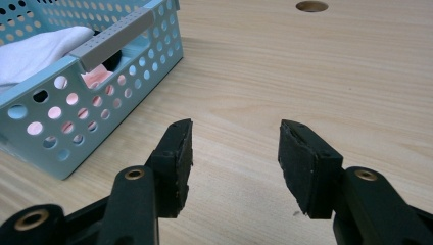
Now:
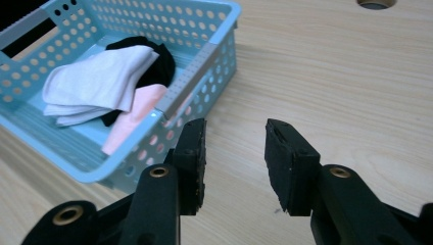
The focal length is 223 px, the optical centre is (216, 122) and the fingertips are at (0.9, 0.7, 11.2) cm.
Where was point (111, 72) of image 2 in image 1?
[43, 50]
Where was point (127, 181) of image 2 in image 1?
[32, 142]
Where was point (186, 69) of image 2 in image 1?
[113, 25]
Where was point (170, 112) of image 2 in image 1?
[88, 61]
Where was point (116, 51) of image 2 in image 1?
[53, 33]
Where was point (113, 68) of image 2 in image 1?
[46, 47]
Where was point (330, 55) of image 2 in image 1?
[272, 44]
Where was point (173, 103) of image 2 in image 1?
[92, 51]
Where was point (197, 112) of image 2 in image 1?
[135, 87]
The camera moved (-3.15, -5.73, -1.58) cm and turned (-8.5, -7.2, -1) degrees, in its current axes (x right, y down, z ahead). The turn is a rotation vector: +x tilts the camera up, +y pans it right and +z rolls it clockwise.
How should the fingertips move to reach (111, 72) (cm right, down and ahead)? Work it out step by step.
Same point in image 1: (43, 50)
Lens distortion: small
Corrected for the turn = (43, 50) rotated by (8.5, 7.2, 1) degrees = (77, 17)
Parallax in y = 17 - 72 = -55 px
Pixels from centre = 17 - 122 = -105 px
Depth = (focal length * move down - pixels from centre * move ahead) / parallax = (223 * (-5.73) - (-105) * (-1.58)) / (-55) = (-1277.79 - 165.9) / (-55) = -1443.69 / (-55) = 26.2 cm
Right of the camera = (x - centre x) * depth / focal length = (111 - 216) * 26.2 / 223 = -12.3 cm
Down from the camera = (y - centre y) * depth / focal length = (72 - 122) * 26.2 / 223 = -5.9 cm
Offset = (right, down, depth) - fingertips = (-12.3, -5.9, 26.2) - (0.9, 0.7, 11.2) = (-13.2, -6.6, 15.0) cm
Between the fingers? no
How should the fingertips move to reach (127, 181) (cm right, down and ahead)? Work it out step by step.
Same point in image 1: (32, 142)
Lens distortion: small
Corrected for the turn = (32, 142) rotated by (8.5, 7.2, 1) degrees = (75, 106)
Parallax in y = 106 - 181 = -75 px
Pixels from centre = 106 - 122 = -16 px
Depth = (focal length * move down - pixels from centre * move ahead) / parallax = (223 * (-5.73) - (-16) * (-1.58)) / (-75) = (-1277.79 - 25.28) / (-75) = -1303.07 / (-75) = 17.4 cm
Right of the camera = (x - centre x) * depth / focal length = (127 - 216) * 17.4 / 223 = -6.9 cm
Down from the camera = (y - centre y) * depth / focal length = (181 - 122) * 17.4 / 223 = 4.6 cm
Offset = (right, down, depth) - fingertips = (-6.9, 4.6, 17.4) - (0.9, 0.7, 11.2) = (-7.8, 3.9, 6.2) cm
Between the fingers? no
